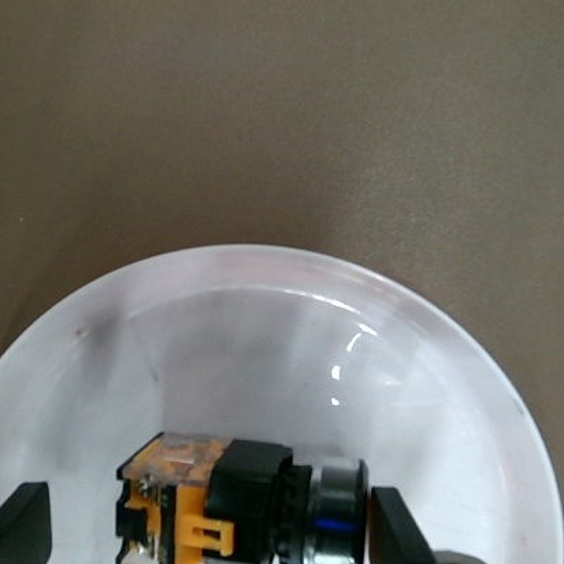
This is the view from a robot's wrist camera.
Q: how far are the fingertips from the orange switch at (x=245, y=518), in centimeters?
About 2.6 centimeters from the orange switch at (x=245, y=518).

